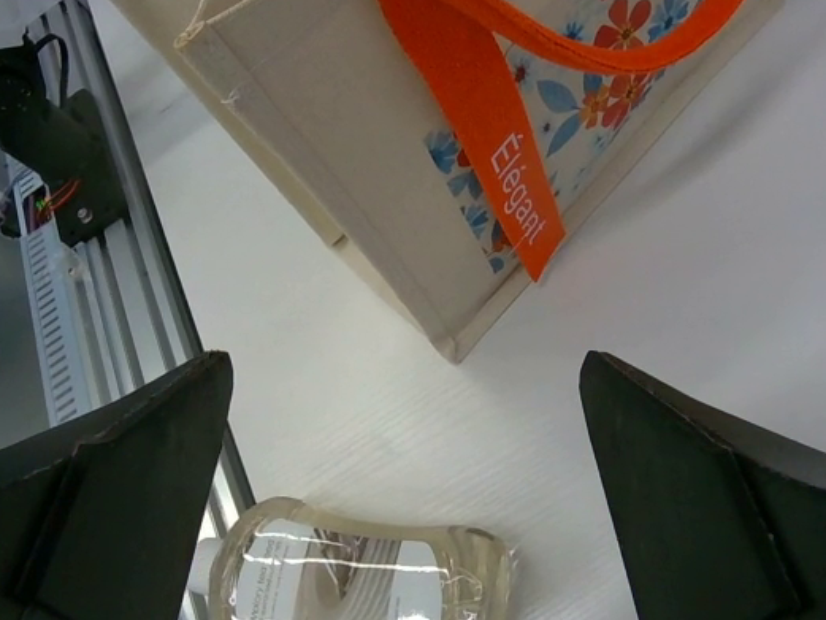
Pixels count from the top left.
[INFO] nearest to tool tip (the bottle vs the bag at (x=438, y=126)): bag
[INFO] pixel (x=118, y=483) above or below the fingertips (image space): below
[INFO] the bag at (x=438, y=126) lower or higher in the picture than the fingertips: higher
